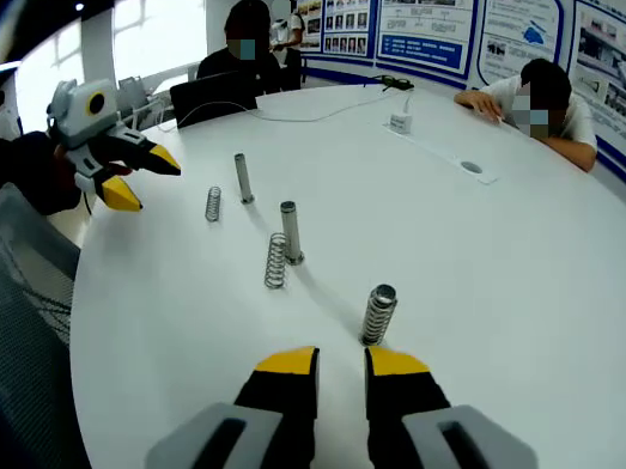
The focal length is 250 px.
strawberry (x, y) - no strawberry in view
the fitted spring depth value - 13.4 cm
